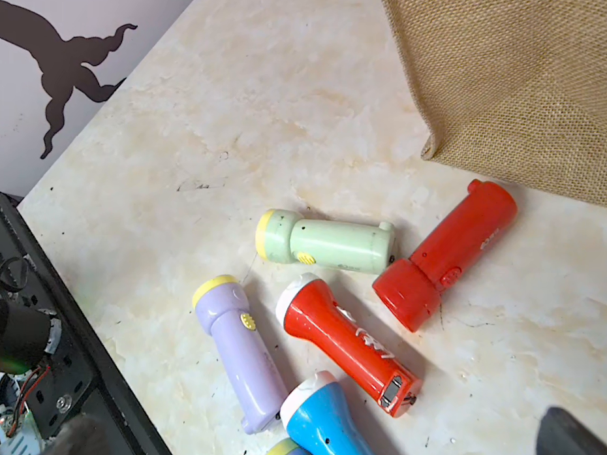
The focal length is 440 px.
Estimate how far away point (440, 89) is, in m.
0.333
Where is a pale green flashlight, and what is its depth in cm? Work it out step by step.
Position in the image: (292, 239)
Opposite edges: (256, 233), (390, 249)
Size in the image = sqrt((390 - 256)^2 + (249 - 233)^2) = 135 px
Actual size: about 11.9 cm
Distance = focal length * actual size / size in the image = 440 * 11.9 / 135 = 38.8 cm
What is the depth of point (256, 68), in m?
0.573
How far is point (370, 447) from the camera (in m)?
0.316
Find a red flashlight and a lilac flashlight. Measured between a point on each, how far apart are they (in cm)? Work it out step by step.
Red flashlight: pixel (410, 284), depth: about 31.8 cm
Lilac flashlight: pixel (222, 309), depth: about 37.4 cm
Difference across the image: about 15.1 cm
Depth difference = 37.4 - 31.8 = 5.6 cm
Straight-line distance = sqrt(difference across the image^2 + depth difference^2) = sqrt(15.1^2 + 5.6^2) = 16.1 cm
